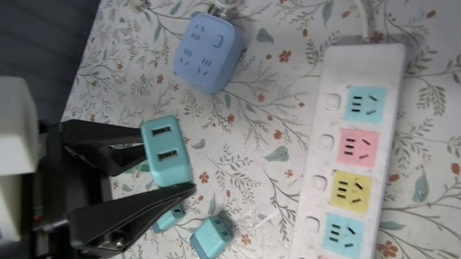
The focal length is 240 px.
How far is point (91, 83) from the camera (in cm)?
55.0
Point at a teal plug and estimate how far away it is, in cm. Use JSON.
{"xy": [165, 150], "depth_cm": 16.1}
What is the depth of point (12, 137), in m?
0.094
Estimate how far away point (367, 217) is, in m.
0.232
